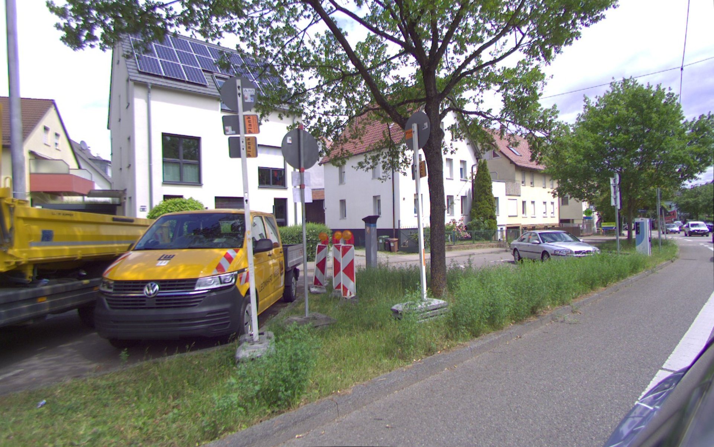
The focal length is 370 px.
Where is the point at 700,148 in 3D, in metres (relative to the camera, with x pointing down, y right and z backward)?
(-3.77, 19.33, -20.51)

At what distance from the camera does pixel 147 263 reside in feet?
15.3

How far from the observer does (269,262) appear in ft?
20.4

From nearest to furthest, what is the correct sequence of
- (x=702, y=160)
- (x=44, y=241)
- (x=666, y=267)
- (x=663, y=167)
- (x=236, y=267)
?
(x=44, y=241), (x=236, y=267), (x=666, y=267), (x=663, y=167), (x=702, y=160)

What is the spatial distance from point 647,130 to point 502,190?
13245 millimetres

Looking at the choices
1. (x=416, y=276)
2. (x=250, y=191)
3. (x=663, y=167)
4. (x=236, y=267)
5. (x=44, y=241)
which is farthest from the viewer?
(x=663, y=167)

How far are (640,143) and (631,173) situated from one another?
21.6 ft

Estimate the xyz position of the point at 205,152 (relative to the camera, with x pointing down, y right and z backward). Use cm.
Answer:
(-315, -722, -1809)

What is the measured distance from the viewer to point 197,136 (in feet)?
59.2

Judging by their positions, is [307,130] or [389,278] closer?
[307,130]

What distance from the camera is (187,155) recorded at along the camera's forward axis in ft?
68.5

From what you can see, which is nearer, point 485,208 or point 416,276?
point 416,276

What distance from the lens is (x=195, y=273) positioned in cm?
449

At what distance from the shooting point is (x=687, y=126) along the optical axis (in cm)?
2356

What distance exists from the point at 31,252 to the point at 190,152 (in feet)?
61.0

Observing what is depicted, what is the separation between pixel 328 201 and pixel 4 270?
1144 inches

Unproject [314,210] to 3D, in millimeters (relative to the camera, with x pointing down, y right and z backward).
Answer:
(-1011, -4476, -44302)

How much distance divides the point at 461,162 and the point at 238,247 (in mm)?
28769

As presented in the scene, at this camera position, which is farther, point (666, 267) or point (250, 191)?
point (666, 267)

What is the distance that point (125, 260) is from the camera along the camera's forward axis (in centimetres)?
484

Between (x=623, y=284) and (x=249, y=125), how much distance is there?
9.11 metres

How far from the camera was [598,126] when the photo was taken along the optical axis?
24.2 m

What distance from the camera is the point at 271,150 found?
20647mm
